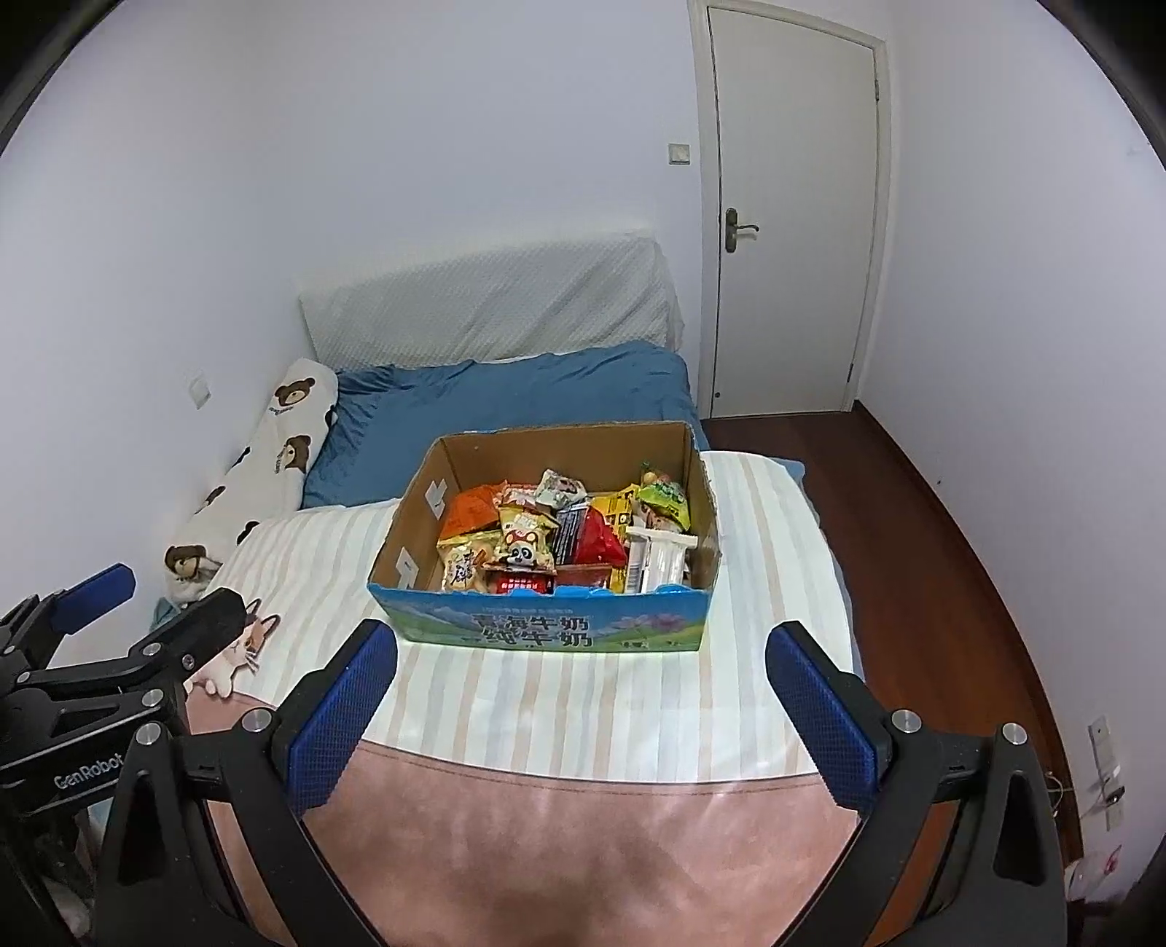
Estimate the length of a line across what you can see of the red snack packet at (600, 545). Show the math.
Actual size ~ 5.0 cm
Opposite edges: (599, 563), (604, 516)
Size in pixels = sqrt((604 - 599)**2 + (563 - 516)**2) = 47 px
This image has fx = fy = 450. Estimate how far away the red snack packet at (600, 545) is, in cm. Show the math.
Distance = focal length * actual size / size in pixels = 450 * 5.0 / 47 = 47.9 cm
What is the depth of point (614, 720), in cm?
39.1
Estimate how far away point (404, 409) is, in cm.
152.9
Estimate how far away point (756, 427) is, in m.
2.03
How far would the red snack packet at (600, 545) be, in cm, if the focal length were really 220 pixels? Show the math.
Distance = focal length * actual size / size in pixels = 220 * 5.0 / 47 = 23.4 cm
